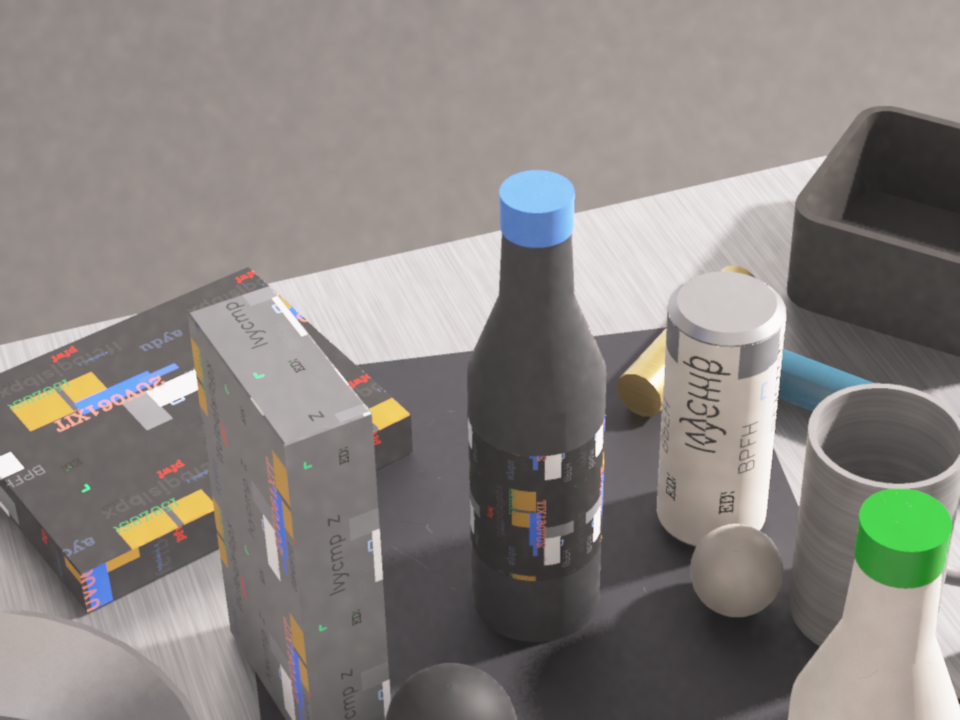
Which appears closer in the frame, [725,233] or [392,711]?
[392,711]

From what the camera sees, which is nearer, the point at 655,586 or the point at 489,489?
the point at 489,489

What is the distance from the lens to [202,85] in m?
2.99

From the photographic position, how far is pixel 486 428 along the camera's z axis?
34.23 inches

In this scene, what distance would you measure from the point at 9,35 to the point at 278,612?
2418mm

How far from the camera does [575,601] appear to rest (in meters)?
0.93

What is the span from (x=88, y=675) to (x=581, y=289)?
0.39 metres

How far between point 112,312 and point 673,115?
33.90 inches

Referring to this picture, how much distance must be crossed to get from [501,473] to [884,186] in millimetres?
430

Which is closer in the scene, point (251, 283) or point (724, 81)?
point (251, 283)

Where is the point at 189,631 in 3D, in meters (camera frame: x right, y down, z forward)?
(-0.135, 0.127, 0.950)

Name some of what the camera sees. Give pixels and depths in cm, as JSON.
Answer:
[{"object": "bottle", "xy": [536, 427], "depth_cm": 85.7}, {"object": "box", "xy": [293, 509], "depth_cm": 78.6}]

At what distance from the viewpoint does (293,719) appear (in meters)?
0.89

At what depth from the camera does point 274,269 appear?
2.64 metres

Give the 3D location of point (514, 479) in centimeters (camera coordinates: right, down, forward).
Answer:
(1.5, 5.1, 87.8)

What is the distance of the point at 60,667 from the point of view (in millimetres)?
897

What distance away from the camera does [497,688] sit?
2.809 ft

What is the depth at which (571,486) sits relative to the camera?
0.88 meters
